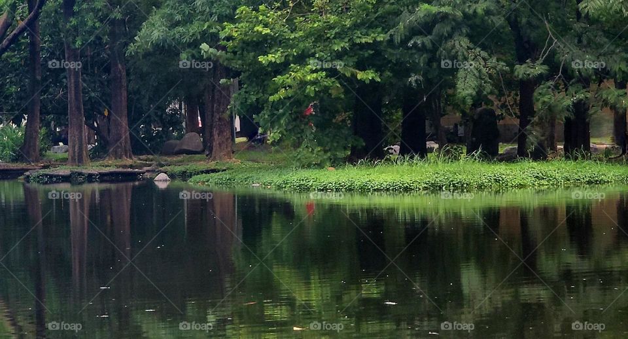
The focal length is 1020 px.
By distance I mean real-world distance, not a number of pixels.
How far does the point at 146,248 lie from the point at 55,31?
32010 mm

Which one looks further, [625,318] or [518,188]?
[518,188]

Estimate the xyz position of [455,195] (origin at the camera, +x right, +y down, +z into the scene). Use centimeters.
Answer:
(361, 66, 2611)

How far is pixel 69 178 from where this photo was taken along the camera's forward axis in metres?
40.0

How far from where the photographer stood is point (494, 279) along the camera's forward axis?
13.3m

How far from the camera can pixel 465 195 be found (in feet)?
85.7

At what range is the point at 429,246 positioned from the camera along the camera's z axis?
16.4 metres

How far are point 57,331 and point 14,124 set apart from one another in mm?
46359

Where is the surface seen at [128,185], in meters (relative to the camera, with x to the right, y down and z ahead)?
(-6.49, 0.56, 35.81)

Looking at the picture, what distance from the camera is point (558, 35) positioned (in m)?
32.5

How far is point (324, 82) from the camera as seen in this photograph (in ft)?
104

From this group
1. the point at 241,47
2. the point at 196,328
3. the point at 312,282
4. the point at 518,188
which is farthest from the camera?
the point at 241,47

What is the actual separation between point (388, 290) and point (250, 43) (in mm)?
22204

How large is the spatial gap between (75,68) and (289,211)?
22.1 m

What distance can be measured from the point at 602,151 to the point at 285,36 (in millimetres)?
14737

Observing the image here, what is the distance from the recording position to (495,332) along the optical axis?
10266 mm

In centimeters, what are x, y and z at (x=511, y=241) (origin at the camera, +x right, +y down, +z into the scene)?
(324, 118, 1673)

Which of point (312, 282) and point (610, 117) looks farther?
point (610, 117)

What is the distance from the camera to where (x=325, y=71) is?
32.7 metres

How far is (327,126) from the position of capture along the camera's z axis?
3419cm

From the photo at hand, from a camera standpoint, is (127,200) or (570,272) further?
(127,200)

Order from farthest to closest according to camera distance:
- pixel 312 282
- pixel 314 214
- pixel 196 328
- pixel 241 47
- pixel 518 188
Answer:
pixel 241 47 → pixel 518 188 → pixel 314 214 → pixel 312 282 → pixel 196 328

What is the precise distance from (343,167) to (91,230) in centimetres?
1267
